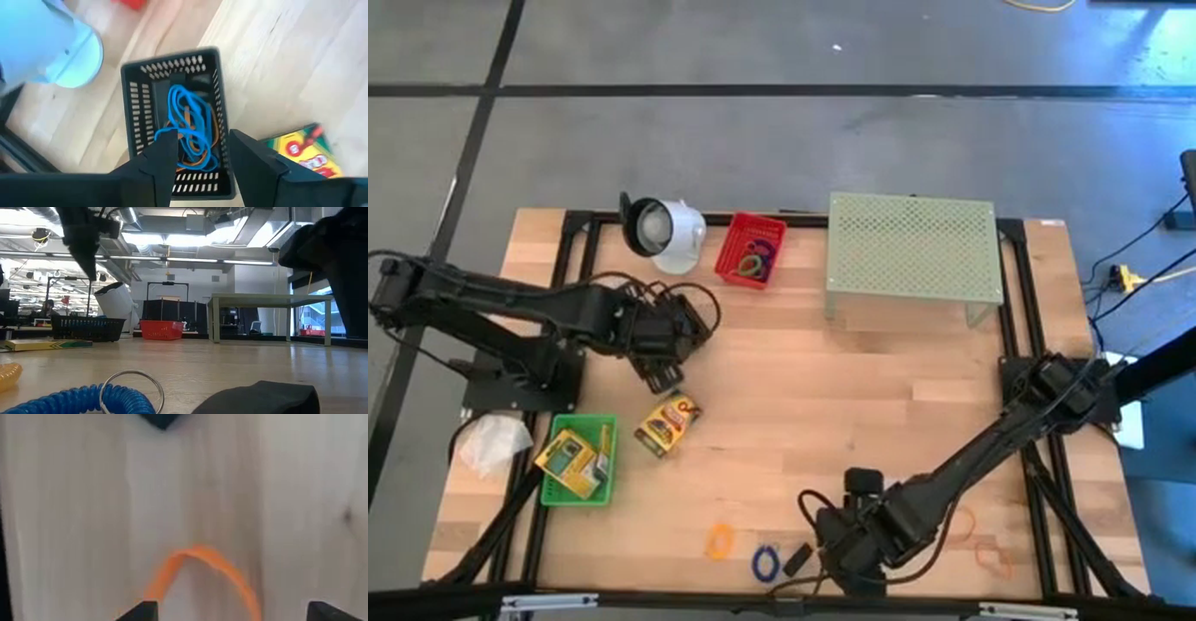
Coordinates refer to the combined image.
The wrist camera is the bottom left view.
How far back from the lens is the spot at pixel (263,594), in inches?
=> Around 5.5 in.
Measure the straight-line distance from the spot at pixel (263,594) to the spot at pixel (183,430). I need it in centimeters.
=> The distance is about 6.4 cm.
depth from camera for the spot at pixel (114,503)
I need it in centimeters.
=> The depth is 14.6 cm.
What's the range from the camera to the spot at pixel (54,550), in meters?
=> I'd say 0.150 m.
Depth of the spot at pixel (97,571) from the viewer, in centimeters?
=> Its depth is about 14.8 cm.
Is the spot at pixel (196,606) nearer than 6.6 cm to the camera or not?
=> nope
